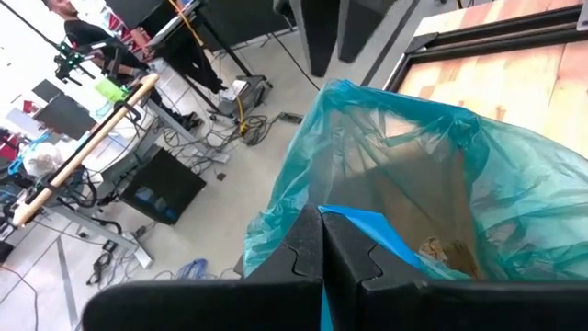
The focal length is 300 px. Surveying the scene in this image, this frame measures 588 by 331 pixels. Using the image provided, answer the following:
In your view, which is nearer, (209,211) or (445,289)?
(445,289)

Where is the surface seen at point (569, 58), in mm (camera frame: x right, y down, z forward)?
(437, -176, 472)

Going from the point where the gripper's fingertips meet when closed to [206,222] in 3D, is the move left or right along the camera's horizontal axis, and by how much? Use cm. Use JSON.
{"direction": "left", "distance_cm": 68.4}

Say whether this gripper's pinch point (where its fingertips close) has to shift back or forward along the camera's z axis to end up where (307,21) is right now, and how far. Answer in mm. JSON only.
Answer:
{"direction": "forward", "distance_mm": 119}

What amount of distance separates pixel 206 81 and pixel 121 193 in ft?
4.624

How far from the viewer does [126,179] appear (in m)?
2.225

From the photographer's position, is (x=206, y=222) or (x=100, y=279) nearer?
(x=206, y=222)

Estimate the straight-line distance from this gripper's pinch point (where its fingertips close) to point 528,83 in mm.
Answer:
553

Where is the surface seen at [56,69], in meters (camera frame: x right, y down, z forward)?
(-1.849, -0.764, 2.267)

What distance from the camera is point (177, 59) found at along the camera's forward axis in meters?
2.777

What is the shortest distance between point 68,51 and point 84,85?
25.2 centimetres

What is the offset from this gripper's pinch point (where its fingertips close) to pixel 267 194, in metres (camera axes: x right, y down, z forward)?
(-0.204, 0.156, 1.914)

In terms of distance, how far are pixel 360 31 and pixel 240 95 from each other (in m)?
2.934

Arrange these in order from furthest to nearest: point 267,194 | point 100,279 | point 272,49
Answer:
point 272,49 > point 100,279 > point 267,194

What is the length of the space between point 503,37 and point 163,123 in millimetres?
2440

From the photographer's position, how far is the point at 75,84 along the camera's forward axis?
226.3 cm

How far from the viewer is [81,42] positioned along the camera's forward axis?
2.229 metres

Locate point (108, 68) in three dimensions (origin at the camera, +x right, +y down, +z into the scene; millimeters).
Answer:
(-1440, -768, 2263)

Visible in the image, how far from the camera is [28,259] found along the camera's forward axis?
152.05 inches

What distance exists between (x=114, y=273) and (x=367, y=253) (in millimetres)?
3016

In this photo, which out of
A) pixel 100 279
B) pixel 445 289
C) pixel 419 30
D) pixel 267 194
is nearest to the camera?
pixel 445 289

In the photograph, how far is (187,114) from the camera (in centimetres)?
321.6

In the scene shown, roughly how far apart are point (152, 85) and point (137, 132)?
42.9cm

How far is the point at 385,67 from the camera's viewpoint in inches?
84.57

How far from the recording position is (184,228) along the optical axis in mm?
2337

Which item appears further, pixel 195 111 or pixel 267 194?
pixel 195 111

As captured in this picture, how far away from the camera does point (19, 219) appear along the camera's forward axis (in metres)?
1.735
